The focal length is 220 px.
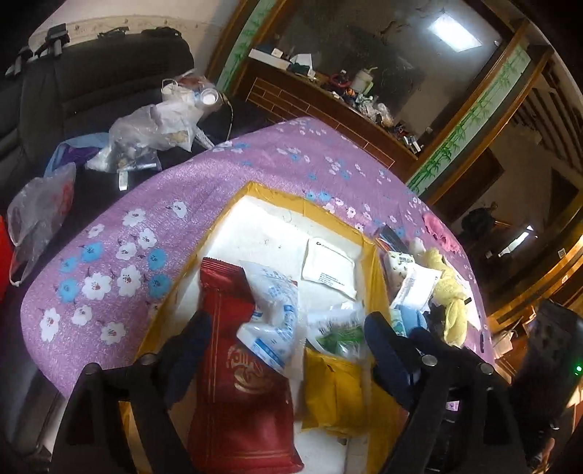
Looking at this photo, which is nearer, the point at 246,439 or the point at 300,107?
the point at 246,439

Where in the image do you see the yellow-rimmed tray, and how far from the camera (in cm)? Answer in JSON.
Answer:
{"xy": [372, 255], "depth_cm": 27.6}

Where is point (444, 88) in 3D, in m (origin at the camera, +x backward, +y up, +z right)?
(-0.855, 1.016, 0.976)

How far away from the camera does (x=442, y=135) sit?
0.934 metres

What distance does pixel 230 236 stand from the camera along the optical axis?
229 millimetres

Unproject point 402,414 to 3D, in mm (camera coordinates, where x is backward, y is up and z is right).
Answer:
(-126, -130, 91)

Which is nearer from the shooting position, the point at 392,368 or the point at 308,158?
the point at 392,368

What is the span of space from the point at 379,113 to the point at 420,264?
107.2 cm

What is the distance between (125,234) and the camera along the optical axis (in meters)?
0.164

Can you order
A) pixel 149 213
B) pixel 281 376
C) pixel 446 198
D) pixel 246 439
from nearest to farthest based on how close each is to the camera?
1. pixel 246 439
2. pixel 281 376
3. pixel 149 213
4. pixel 446 198

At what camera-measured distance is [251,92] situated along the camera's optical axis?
110.8 centimetres

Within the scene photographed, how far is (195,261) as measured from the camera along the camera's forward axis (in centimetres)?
16.1

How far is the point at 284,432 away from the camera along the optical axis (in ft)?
0.375

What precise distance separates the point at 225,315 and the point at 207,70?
5.361 ft

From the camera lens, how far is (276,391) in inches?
5.17

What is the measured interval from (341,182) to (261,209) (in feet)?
0.828

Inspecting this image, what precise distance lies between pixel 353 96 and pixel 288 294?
4.247 ft

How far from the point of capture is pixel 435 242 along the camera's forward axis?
1.863 feet
